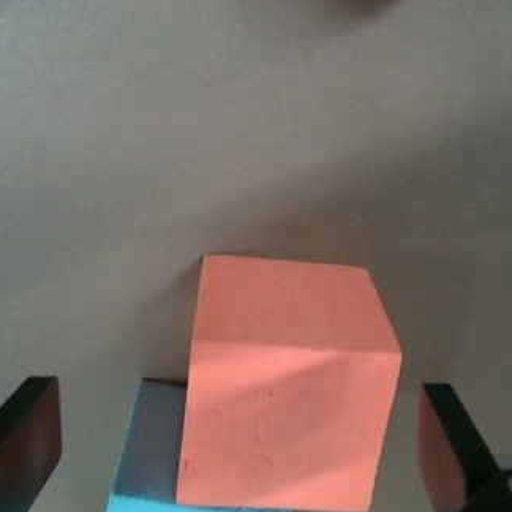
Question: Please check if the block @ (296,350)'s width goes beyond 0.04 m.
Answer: Yes.

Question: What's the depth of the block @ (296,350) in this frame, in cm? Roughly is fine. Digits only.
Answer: 18

